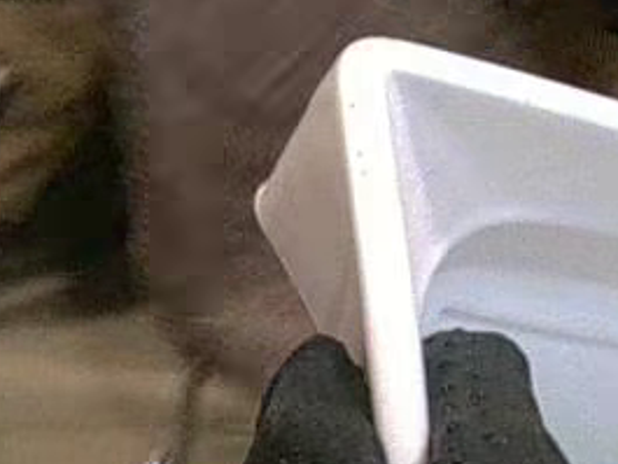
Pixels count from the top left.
Euclidean pixel (201, 129)–pixel (348, 94) (millimetres) ... 655
viewer distance to pixel (451, 262) (millimetres) ... 122
pixel (360, 248) / pixel (302, 430) distance (millimetres) ... 22
pixel (451, 262) → pixel (239, 327) length (millimetres) ... 641
pixel (348, 94) depth (millimetres) ... 100
pixel (302, 430) depth (millimetres) ... 72
pixel (201, 129) z-depth (millimetres) ... 746
